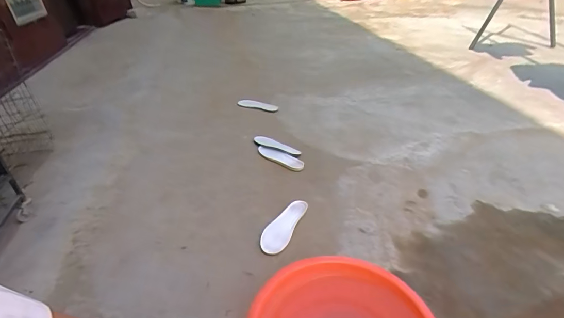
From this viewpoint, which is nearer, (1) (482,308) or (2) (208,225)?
(1) (482,308)

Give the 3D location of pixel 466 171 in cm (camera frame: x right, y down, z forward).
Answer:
(67.9, 4.7, 125.3)

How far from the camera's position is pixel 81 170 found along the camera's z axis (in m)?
1.35

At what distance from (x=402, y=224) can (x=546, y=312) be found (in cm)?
37.8

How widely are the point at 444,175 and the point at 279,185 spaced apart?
1.987 feet

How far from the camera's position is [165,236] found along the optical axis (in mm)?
1047

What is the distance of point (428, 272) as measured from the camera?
34.59 inches

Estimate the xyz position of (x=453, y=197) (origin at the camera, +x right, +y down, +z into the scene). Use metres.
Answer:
(0.568, 0.127, 1.126)

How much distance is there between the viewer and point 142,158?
144.9cm

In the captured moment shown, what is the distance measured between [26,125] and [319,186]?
131.8cm

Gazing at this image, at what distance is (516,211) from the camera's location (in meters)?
1.08

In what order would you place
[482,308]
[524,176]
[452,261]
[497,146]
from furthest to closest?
[497,146] > [524,176] > [452,261] > [482,308]

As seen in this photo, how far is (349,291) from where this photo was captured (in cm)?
73.9

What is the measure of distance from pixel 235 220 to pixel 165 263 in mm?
227

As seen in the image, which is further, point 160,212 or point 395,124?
point 395,124

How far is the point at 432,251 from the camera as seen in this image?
3.078ft

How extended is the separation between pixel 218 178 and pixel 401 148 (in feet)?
2.44

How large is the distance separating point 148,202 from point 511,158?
1.37m

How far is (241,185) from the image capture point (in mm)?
1237

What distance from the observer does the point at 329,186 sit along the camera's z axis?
1.20 meters

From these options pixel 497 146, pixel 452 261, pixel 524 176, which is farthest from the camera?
pixel 497 146

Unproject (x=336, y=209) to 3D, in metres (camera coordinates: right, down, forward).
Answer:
(0.173, 0.159, 1.073)
